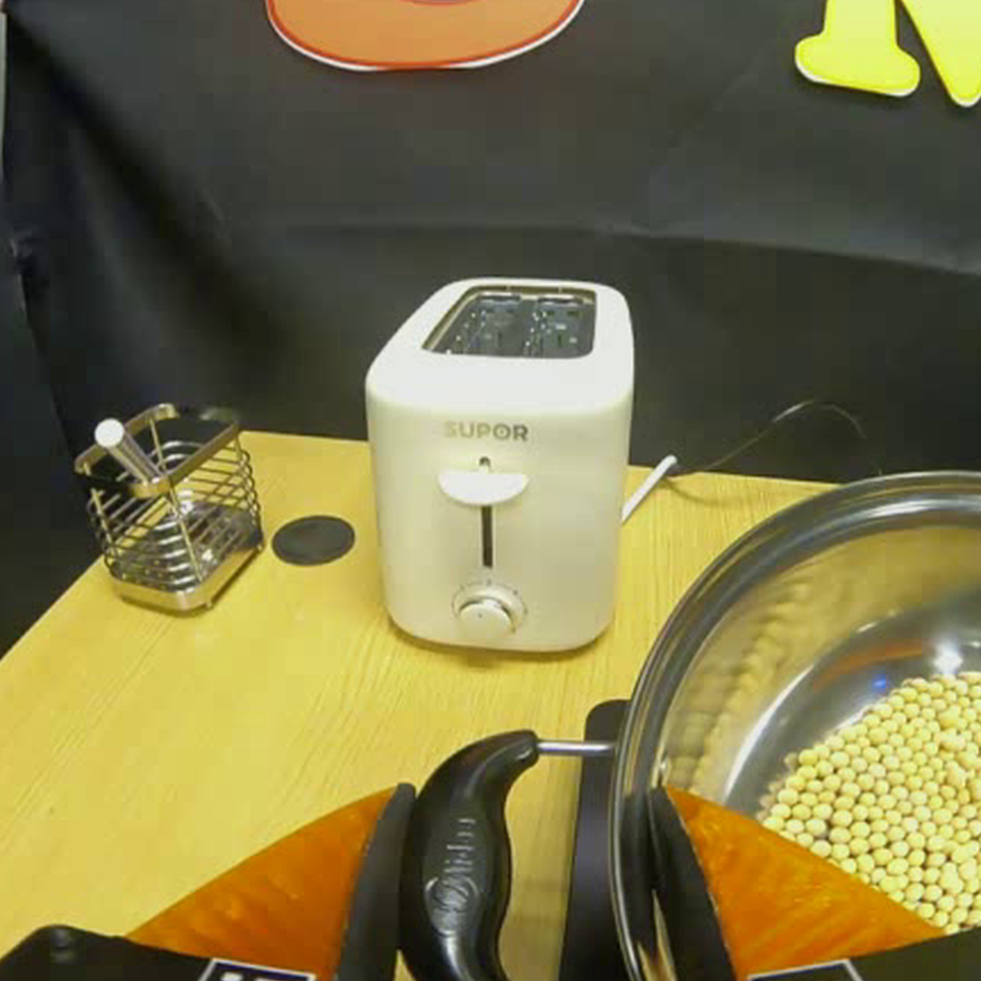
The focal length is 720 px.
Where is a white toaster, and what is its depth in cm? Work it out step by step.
Location: (502, 369)
Edges: (373, 454), (624, 471)
Size in the image = √((624 − 373)² + (471 − 454)²) = 252 px
True size ≈ 10.7 cm
Distance from the camera = focal length × true size ÷ size in the image = 720 × 10.7 ÷ 252 = 30.6 cm
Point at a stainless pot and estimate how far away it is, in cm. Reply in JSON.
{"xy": [916, 573], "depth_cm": 21.6}
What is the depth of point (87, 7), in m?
0.394
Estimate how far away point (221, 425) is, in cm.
38.4
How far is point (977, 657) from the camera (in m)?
0.220
